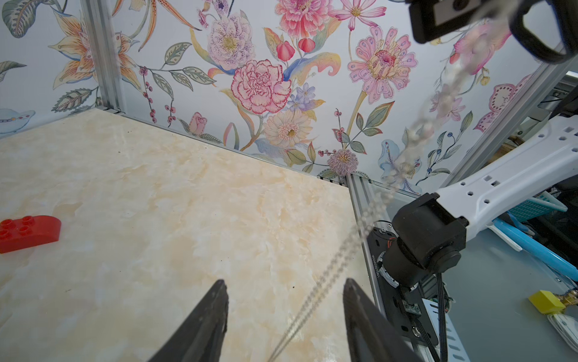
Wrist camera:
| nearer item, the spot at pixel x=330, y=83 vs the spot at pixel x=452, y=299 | The spot at pixel x=452, y=299 |
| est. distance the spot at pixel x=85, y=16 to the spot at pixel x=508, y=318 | 1071 millimetres |
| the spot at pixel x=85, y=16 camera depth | 481 millimetres |
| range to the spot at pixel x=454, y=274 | 416 millimetres |
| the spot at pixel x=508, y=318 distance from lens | 368 millimetres |
